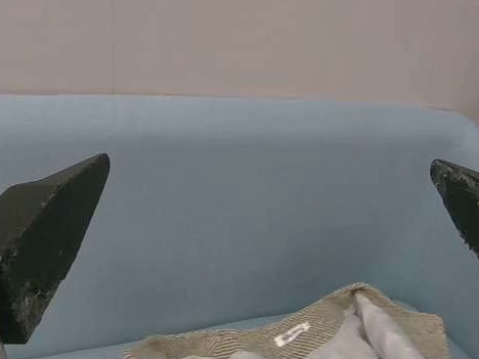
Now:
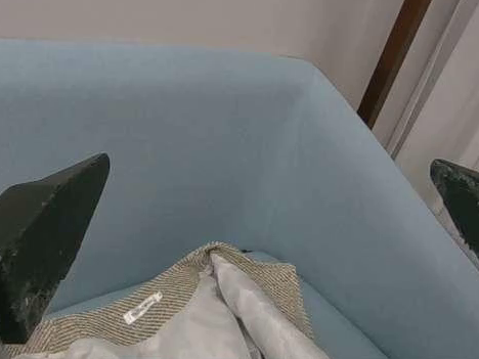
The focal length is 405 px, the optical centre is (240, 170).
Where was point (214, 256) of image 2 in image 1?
[359, 296]
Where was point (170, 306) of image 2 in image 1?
[317, 337]
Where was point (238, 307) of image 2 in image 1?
[384, 350]
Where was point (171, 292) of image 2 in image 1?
[318, 324]
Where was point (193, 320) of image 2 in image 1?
[339, 354]
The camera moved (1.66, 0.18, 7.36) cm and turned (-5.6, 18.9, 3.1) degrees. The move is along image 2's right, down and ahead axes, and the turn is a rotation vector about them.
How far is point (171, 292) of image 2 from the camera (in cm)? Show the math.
In image 1: (318, 324)
Lens distortion: small
With the camera's turn undone = (318, 324) rotated by (5.6, -18.9, -3.1) degrees = (190, 278)
Shift in x = 190 - 171 = 19 px
Pixels from centre = 190 - 240 = -50 px
Depth = (focal length * move right - pixels from centre * move ahead) / shift = (405 * 1.66 - (-50) * 7.36) / 19 = (672.3 - (-368)) / 19 = 1040.3 / 19 = 54.8 cm
